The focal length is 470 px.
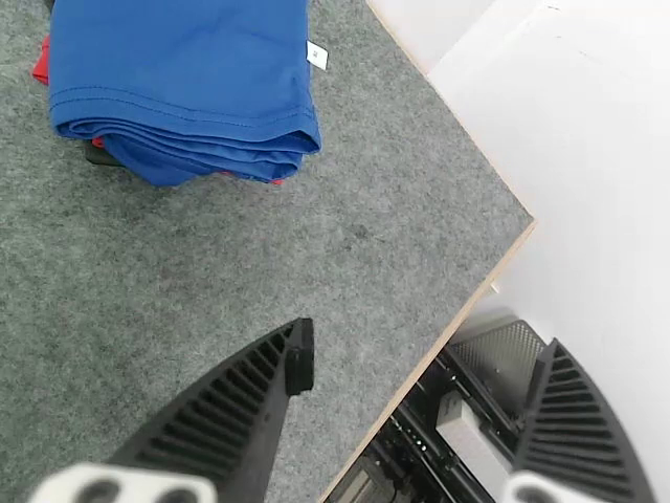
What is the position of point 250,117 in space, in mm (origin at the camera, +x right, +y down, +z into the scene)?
(-56, -79, 278)

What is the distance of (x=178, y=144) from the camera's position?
26.4 cm

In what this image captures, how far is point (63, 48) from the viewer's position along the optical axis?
0.249 m

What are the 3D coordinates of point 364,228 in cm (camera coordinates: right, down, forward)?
(1.5, -1.8, 37.3)

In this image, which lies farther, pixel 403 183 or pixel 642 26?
pixel 642 26

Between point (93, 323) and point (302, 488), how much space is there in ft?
0.486

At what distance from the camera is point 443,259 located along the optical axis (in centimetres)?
40.6

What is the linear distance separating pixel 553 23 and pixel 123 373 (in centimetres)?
58.8

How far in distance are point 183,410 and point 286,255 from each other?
0.239m

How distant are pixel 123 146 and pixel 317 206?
0.141 metres

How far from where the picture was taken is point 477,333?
1015 mm

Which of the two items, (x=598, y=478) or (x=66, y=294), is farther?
(x=66, y=294)

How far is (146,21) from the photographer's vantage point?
27.3 centimetres

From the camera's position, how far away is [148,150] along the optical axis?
0.867 feet

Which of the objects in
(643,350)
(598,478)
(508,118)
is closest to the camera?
(598,478)

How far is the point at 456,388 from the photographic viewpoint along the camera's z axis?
1.086m

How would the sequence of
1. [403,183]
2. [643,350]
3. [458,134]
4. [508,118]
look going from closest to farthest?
1. [403,183]
2. [458,134]
3. [508,118]
4. [643,350]

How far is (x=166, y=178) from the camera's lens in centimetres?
28.2

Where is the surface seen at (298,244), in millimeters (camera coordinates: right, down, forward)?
(-33, -5, 337)

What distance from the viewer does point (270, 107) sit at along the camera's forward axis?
11.11 inches

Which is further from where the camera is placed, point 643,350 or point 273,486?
point 643,350

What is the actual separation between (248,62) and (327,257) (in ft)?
0.458
